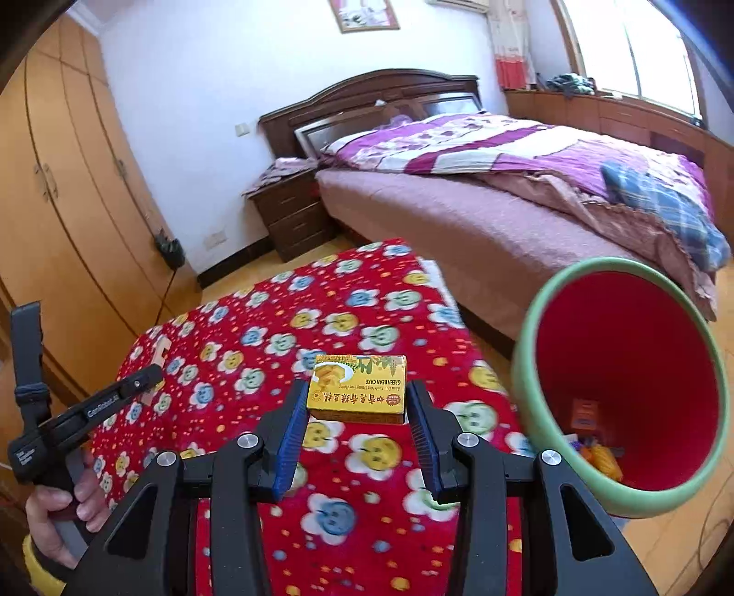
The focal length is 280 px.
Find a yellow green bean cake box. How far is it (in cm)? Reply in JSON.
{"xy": [358, 388], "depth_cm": 10.9}
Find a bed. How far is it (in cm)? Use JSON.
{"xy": [459, 220], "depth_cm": 69.8}
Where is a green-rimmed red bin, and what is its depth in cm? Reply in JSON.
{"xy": [528, 358], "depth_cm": 18.4}
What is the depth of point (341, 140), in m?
1.525
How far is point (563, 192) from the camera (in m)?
0.490
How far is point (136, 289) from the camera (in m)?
0.923
